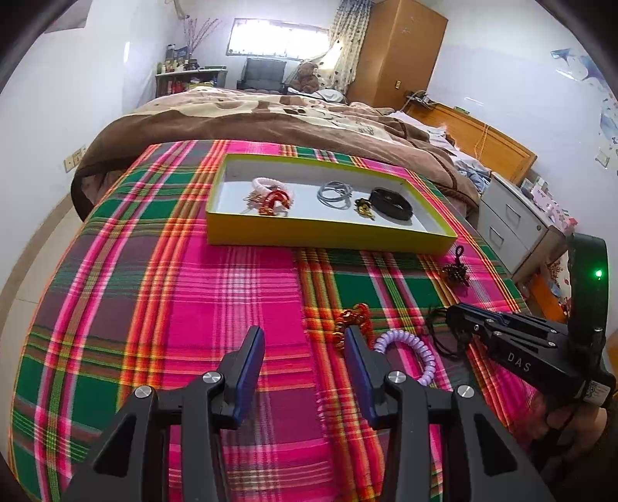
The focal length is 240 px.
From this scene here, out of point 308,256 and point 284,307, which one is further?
point 308,256

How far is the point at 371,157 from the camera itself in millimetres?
735

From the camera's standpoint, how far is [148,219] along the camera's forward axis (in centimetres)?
20.3

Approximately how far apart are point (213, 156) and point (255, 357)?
1.135 feet

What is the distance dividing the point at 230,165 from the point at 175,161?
111mm

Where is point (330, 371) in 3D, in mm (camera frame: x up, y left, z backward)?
(-66, -16, -143)

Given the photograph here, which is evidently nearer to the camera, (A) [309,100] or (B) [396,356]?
(B) [396,356]

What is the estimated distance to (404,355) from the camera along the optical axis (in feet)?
0.53

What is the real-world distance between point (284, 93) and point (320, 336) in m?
2.67

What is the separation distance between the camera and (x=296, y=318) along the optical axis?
0.547ft

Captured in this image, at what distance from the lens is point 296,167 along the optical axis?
0.30 meters

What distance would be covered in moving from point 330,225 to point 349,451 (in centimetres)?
17.2

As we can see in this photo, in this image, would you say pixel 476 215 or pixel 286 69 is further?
pixel 286 69

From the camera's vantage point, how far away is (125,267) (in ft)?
0.52

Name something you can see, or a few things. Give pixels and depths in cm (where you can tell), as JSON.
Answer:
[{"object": "purple coil hair tie", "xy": [409, 355]}, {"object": "red-gold knot charm", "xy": [353, 320]}, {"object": "plaid cloth", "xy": [192, 309], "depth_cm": 15.2}]

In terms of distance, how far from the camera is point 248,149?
373 mm

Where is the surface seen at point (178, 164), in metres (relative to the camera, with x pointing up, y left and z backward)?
(0.159, 0.193, -0.295)

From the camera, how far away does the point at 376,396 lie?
0.236 feet
